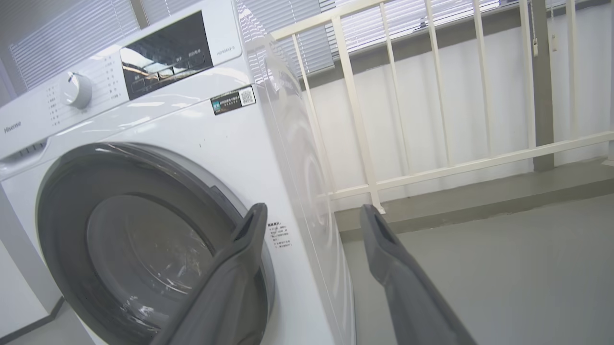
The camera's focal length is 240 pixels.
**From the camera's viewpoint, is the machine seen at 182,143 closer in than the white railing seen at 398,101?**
yes

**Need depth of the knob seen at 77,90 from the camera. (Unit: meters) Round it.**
The knob seen at 77,90 sits about 0.36m away.

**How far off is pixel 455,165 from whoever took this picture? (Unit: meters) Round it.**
Depth: 1.13m.

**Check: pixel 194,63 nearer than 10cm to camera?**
no

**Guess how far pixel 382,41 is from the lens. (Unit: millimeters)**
It's 980mm away.

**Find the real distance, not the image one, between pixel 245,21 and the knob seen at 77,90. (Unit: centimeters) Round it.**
~28cm

